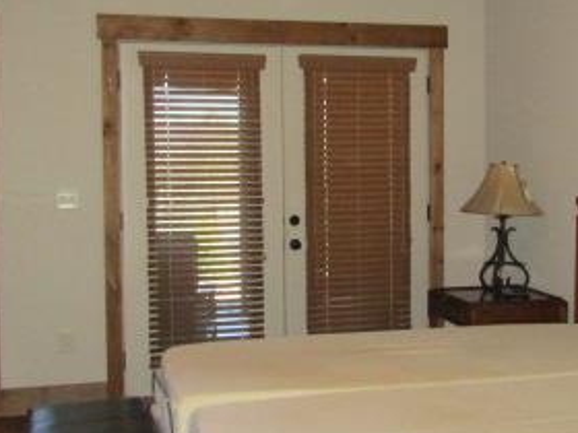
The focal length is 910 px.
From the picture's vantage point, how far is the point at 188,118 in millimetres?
5097

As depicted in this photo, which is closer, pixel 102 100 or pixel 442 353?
pixel 442 353

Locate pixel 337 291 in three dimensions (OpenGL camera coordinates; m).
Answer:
(0.29, -0.44, -5.32)

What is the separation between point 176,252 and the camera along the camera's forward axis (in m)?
5.12

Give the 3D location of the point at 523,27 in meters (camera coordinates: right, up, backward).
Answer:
(1.30, 1.05, -4.92)

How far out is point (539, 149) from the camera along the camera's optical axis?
4794mm

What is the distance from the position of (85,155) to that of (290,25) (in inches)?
52.9

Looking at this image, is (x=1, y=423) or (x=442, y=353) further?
(x=1, y=423)

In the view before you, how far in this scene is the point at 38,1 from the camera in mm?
4912

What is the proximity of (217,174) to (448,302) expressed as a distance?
1471mm

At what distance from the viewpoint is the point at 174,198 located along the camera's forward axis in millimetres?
5102

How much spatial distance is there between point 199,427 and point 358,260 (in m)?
2.74

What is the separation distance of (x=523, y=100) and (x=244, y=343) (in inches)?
86.7

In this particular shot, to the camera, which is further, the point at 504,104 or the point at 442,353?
the point at 504,104

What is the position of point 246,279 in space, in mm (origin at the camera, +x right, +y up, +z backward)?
(-236, -356, -5199)

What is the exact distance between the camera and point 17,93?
4.93 metres

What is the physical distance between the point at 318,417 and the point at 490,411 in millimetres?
536

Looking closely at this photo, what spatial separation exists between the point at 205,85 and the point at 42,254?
1.28 meters

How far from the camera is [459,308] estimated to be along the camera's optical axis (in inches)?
184

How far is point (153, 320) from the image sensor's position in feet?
16.8

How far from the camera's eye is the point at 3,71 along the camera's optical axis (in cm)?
490
